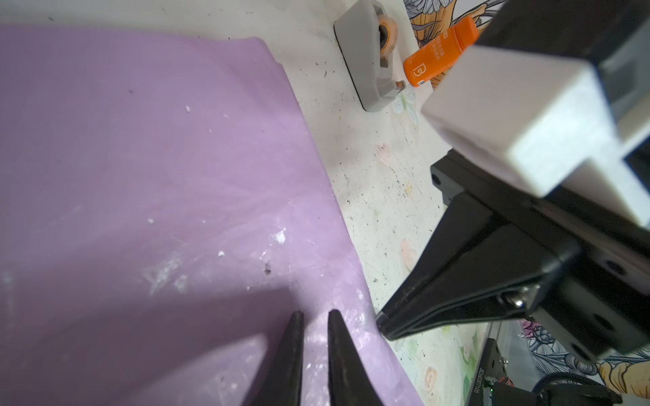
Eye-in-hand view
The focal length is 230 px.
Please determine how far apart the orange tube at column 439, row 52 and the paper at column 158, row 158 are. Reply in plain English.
A straight line from the orange tube at column 439, row 52 to the paper at column 158, row 158 would be 17.7 in long.
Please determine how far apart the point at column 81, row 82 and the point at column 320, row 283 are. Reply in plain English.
A straight line from the point at column 81, row 82 to the point at column 320, row 283 would be 4.1 in long.
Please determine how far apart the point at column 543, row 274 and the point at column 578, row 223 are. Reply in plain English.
A straight line from the point at column 543, row 274 to the point at column 578, row 223 would be 1.0 in long.
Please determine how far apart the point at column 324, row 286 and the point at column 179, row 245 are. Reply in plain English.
A straight line from the point at column 324, row 286 to the point at column 179, row 245 would be 2.5 in long.
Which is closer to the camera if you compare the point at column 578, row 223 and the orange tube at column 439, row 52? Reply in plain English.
Weighing the point at column 578, row 223 against the orange tube at column 439, row 52 for camera distance, the nearer is the point at column 578, row 223.
